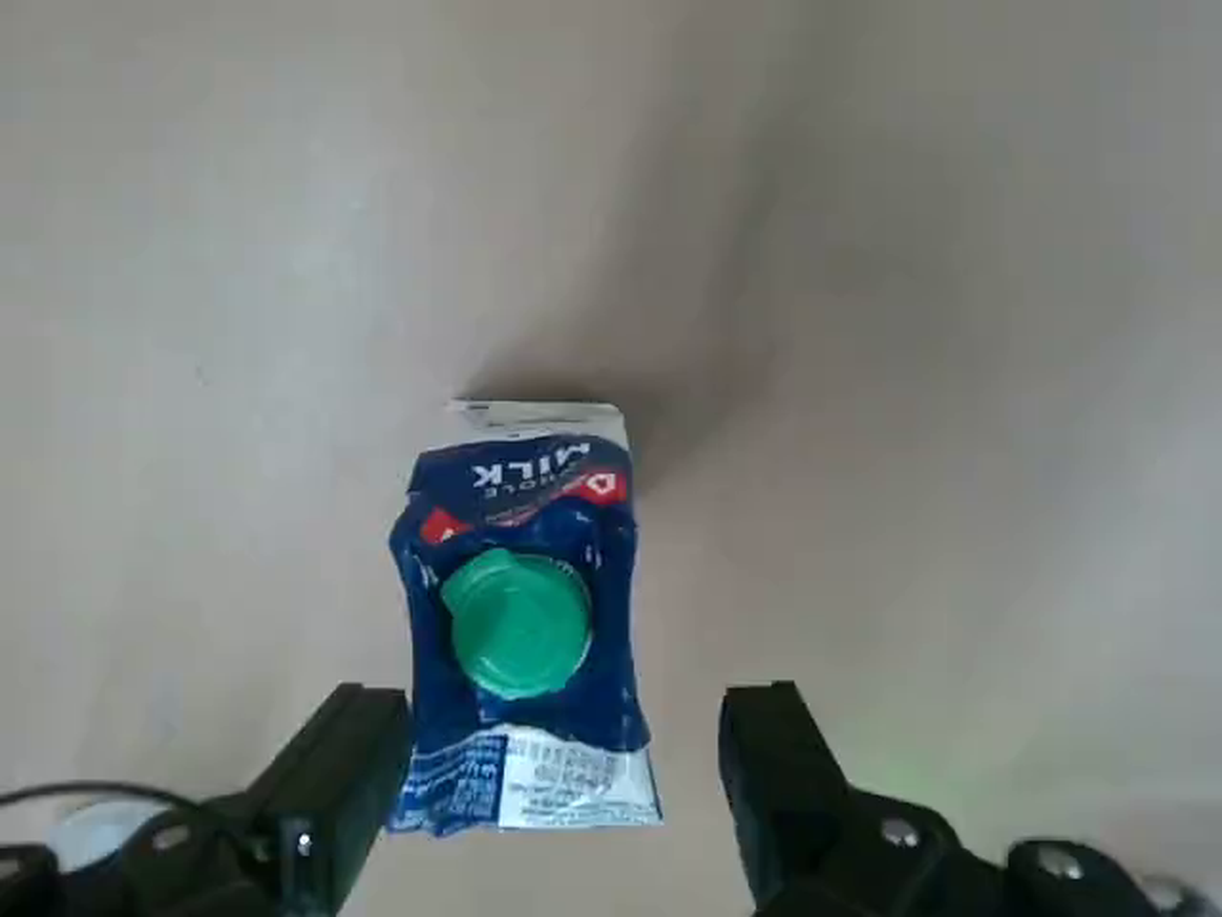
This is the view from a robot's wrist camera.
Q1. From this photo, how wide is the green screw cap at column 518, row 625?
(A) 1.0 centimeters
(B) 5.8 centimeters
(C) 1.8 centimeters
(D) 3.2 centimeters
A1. D

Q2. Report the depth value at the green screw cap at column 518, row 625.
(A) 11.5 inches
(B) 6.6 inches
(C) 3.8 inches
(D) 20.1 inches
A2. B

